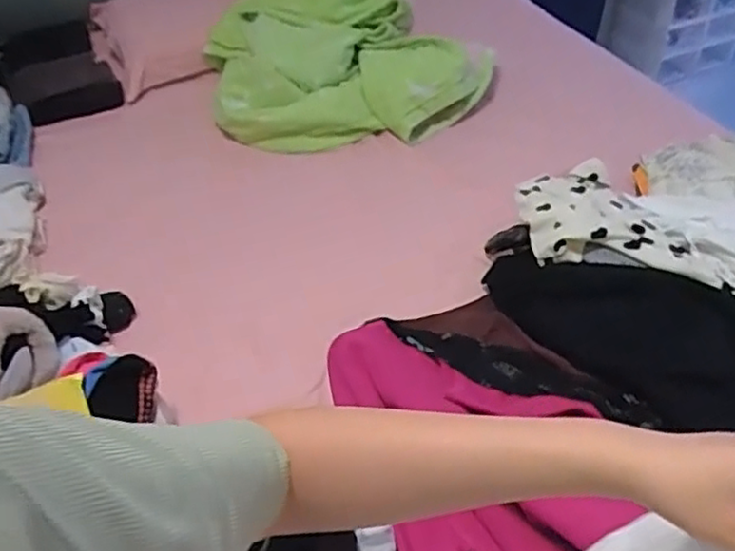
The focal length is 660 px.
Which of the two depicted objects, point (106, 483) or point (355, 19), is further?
point (355, 19)

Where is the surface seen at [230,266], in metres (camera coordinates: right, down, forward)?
(-0.321, -0.022, 1.590)

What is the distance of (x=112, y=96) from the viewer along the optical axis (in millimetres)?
1704

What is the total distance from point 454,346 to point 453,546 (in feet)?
1.10

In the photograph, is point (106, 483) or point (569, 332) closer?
point (106, 483)

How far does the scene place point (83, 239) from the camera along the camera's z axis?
1.55 m

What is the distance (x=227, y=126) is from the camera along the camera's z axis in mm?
1575

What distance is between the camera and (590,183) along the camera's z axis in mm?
1148

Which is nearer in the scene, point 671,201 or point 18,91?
point 671,201

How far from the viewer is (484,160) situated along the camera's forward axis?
1559 millimetres

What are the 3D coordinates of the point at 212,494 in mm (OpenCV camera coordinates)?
(-74, 105, 325)

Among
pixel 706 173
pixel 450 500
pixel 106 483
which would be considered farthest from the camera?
pixel 706 173

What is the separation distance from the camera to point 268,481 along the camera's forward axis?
36.2 centimetres

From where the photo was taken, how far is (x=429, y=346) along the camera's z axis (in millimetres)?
1042

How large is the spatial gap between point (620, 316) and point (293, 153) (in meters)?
0.88

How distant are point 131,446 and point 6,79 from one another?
65.68 inches

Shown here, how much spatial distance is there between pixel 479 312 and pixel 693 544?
26.98 inches

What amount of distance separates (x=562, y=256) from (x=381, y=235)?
57.8 centimetres

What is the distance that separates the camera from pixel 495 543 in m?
0.78

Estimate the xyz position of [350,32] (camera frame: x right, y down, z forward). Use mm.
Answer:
(-40, -593, 1619)

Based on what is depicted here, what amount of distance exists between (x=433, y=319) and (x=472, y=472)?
29.00 inches

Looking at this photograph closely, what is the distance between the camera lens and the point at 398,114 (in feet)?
4.82

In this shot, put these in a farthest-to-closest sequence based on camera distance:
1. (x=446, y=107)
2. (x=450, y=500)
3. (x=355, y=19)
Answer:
1. (x=355, y=19)
2. (x=446, y=107)
3. (x=450, y=500)
